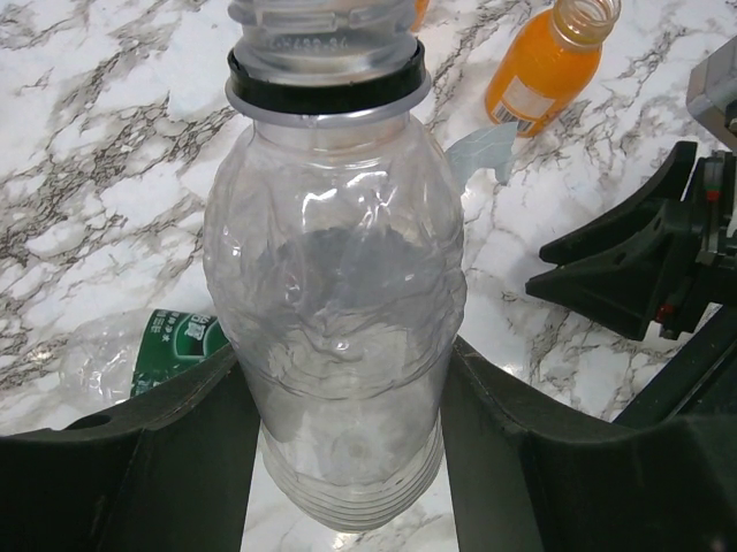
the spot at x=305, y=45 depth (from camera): 6 centimeters
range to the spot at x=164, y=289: 32 centimeters
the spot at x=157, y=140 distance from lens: 35 centimeters
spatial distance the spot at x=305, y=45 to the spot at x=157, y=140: 33 centimeters
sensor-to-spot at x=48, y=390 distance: 30 centimeters
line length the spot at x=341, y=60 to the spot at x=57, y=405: 33 centimeters
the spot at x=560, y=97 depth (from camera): 33 centimeters
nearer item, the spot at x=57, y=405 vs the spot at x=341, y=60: the spot at x=341, y=60
